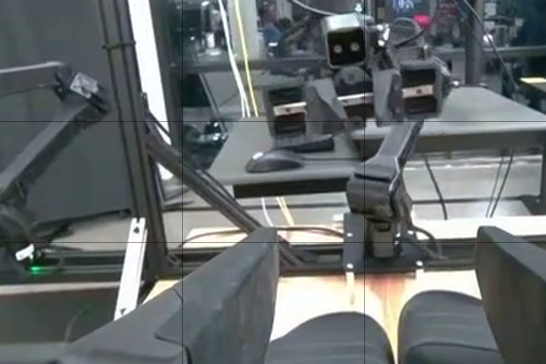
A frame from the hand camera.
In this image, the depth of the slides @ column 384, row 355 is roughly 0.29 m.
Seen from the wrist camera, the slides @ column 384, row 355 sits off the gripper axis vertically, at 0.16 m down.
